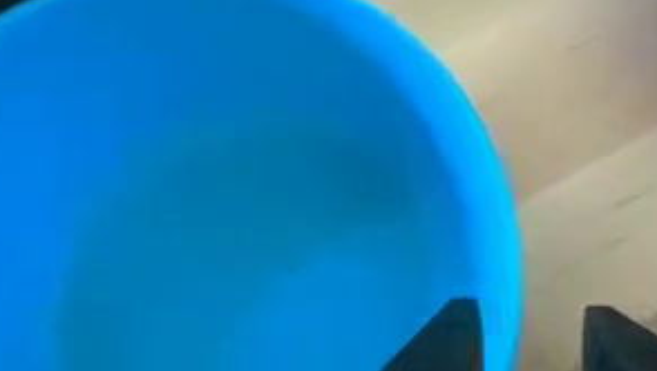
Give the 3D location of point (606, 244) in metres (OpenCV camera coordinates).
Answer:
(0.063, 0.013, 0.156)

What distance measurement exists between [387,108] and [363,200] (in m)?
0.028

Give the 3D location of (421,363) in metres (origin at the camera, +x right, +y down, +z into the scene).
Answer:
(0.011, 0.020, 0.083)

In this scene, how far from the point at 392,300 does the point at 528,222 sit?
0.036 m

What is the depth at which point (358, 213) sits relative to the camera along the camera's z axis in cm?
16.7

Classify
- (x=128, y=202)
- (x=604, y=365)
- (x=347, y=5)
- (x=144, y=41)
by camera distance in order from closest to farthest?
(x=604, y=365), (x=347, y=5), (x=144, y=41), (x=128, y=202)

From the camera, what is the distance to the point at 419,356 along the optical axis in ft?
0.279

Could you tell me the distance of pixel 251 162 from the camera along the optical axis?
6.80 inches

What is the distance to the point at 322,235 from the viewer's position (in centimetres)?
16.8

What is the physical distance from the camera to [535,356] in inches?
6.03

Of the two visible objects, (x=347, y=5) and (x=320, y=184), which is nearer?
(x=347, y=5)

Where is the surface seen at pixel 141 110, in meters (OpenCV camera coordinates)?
(-0.038, -0.016, 0.164)

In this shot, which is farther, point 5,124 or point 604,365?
point 5,124

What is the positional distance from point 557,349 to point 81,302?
0.105 meters

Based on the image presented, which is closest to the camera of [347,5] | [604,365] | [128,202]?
[604,365]

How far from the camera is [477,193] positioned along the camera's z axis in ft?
0.397

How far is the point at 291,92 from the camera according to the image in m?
0.158

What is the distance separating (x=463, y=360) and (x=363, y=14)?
0.070 m

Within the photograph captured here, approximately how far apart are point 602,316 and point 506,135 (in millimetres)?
78

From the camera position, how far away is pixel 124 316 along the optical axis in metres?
0.172

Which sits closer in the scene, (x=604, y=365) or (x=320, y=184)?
(x=604, y=365)

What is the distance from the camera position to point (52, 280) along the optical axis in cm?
16.9

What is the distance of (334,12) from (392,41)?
1.2 cm
